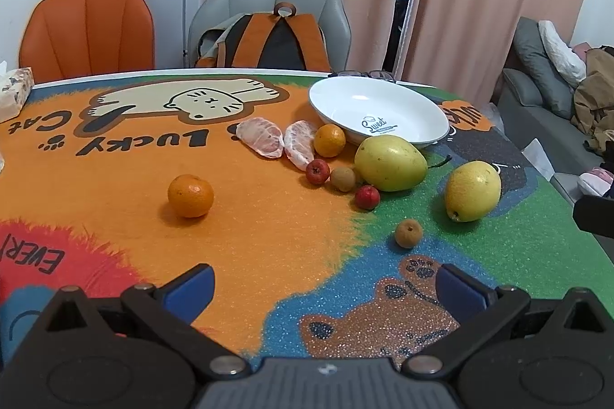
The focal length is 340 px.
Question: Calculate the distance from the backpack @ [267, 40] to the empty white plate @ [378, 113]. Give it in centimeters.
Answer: Looks like 47.0 cm.

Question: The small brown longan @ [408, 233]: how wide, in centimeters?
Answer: That'd be about 2.6 cm.

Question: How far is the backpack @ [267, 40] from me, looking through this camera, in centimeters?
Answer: Roughly 81.8 cm.

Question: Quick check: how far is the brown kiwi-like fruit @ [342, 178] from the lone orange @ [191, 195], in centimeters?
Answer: Around 15.5 cm, point to point.

